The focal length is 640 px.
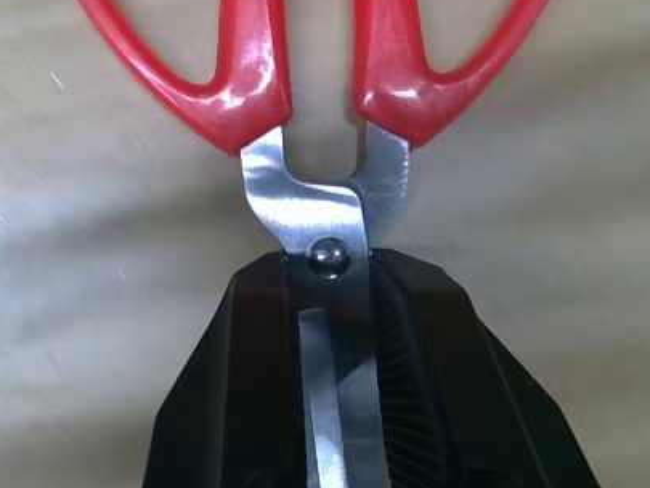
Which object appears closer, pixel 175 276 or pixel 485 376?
pixel 485 376

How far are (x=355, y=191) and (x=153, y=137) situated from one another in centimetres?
3.3

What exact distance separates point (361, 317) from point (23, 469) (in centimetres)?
6.3

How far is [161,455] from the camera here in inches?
2.49

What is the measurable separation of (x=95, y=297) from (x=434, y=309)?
0.056m

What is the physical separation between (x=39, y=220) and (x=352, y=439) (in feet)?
0.198

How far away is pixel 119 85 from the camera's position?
99 millimetres

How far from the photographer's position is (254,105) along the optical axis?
0.304 ft

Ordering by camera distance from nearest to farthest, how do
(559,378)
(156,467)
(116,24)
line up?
(156,467) → (116,24) → (559,378)

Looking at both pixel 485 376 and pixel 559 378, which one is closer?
pixel 485 376

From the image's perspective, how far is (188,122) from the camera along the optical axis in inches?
3.70

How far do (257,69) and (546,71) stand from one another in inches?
1.88

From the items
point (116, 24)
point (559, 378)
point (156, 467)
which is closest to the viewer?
point (156, 467)

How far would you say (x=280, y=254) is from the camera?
9.4 centimetres

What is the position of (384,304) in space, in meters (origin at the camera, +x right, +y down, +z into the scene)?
(0.008, 0.008, 0.089)

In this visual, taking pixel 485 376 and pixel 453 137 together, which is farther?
pixel 453 137

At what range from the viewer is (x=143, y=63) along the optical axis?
0.092 meters

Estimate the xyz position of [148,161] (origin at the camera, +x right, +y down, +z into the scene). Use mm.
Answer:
(-28, -13, 100)

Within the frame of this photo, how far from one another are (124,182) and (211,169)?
14mm

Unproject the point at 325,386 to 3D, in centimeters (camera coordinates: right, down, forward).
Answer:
(0.0, 2.1, 9.7)

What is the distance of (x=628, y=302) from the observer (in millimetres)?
111

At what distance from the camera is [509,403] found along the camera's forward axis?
0.068 m

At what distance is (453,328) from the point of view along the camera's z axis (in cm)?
7.6
